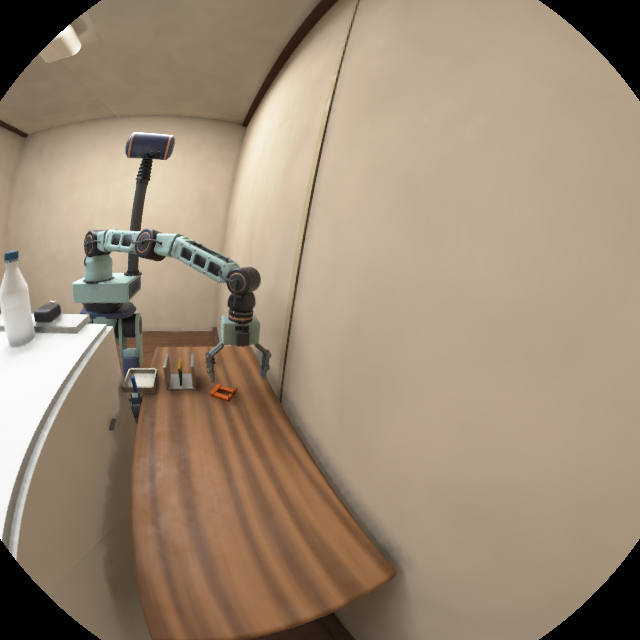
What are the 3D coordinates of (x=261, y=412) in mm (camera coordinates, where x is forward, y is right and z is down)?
(567, -153, 243)

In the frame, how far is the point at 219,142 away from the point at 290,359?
2823mm

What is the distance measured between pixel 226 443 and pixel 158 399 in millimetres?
241

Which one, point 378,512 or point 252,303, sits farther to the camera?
point 252,303

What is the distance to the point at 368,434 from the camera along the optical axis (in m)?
0.340

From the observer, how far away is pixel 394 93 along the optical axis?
255mm

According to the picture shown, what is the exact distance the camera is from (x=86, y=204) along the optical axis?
147.4 centimetres

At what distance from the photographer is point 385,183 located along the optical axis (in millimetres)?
305

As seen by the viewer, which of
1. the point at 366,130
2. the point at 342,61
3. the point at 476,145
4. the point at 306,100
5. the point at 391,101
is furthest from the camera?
the point at 306,100

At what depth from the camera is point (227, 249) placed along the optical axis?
2.027 m

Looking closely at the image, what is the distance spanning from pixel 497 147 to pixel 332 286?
35.5 cm

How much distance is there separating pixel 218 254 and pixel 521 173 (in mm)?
627

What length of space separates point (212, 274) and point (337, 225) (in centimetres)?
32.1

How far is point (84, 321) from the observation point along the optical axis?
377 mm

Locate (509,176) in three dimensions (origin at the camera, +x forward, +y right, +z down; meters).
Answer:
(0.147, 0.190, -0.144)

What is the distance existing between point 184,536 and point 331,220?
63.7cm

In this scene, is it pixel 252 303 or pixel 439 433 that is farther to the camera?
pixel 252 303

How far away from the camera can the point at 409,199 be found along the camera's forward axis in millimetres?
269

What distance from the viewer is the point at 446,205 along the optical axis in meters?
0.222

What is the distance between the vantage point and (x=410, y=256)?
0.276 metres

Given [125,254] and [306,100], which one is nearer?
[306,100]

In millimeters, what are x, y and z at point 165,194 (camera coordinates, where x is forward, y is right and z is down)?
(1972, -1749, -1421)

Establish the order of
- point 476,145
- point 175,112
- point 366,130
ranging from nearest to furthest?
point 476,145
point 366,130
point 175,112
